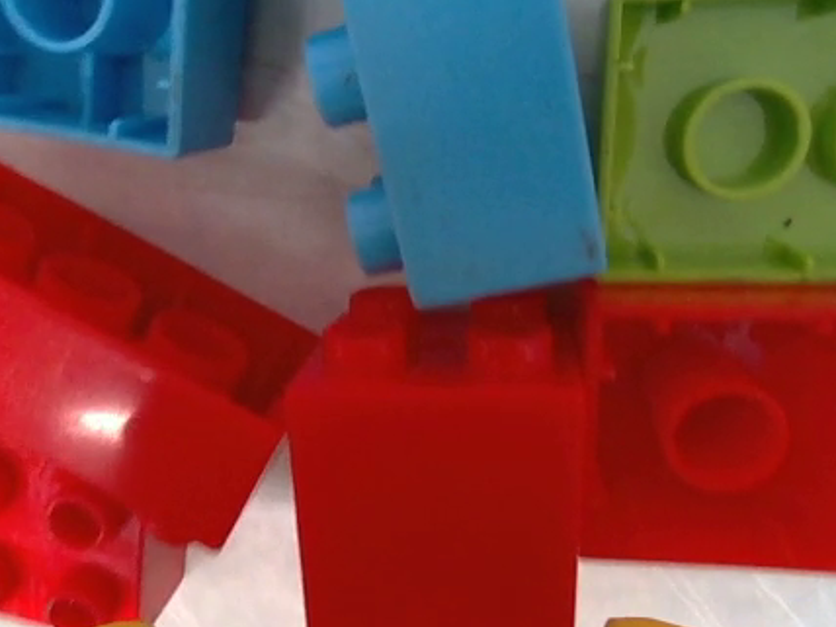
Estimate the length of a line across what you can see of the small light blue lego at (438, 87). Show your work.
True size ≈ 2.4 cm
Edges: (318, 108), (572, 64)
Size in pixels = √((572 - 318)² + (108 - 64)²) = 258 px
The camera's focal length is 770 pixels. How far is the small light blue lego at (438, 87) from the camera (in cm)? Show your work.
Depth = focal length · true size / size in pixels = 770 · 2.4 / 258 = 7.2 cm
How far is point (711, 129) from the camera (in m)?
0.087
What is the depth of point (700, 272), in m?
0.087
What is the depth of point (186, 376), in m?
0.085
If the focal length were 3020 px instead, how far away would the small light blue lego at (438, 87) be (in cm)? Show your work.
Depth = focal length · true size / size in pixels = 3020 · 2.4 / 258 = 28.1 cm
